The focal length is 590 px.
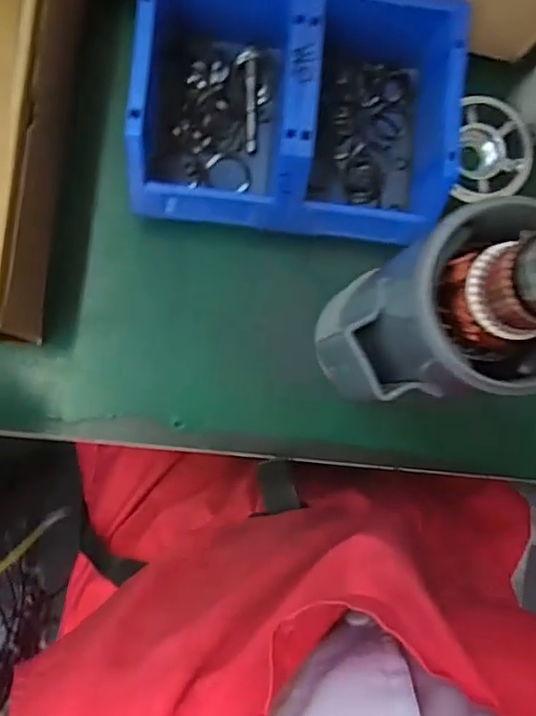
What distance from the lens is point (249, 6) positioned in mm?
442

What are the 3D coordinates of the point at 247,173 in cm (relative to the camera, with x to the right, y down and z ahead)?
(-1.5, -13.7, 44.5)

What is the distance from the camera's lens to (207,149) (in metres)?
0.443

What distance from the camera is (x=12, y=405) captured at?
16.34 inches

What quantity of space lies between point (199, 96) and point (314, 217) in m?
0.132

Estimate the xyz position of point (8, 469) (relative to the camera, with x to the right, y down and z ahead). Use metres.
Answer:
(-0.394, 0.170, 0.890)

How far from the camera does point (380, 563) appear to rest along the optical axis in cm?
27.4

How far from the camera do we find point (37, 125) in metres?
0.353

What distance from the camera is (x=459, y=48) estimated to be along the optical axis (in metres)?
0.394

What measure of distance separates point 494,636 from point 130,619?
16.1 cm

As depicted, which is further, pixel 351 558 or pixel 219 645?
pixel 351 558

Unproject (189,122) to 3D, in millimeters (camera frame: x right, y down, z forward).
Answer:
(-58, -174, 442)

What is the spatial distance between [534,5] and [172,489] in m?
0.448

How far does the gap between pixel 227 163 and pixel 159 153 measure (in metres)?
0.050

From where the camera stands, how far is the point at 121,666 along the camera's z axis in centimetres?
24.1

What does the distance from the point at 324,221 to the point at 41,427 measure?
0.245m

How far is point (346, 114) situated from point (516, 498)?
0.393 metres

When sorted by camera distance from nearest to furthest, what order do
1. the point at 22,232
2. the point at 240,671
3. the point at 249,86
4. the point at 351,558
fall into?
the point at 240,671
the point at 351,558
the point at 22,232
the point at 249,86

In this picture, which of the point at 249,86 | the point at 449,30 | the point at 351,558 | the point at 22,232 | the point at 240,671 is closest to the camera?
the point at 240,671

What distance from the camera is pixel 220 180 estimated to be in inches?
17.43

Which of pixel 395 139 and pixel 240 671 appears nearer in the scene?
pixel 240 671

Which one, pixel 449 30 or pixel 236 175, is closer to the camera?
pixel 449 30

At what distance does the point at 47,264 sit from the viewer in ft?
1.374
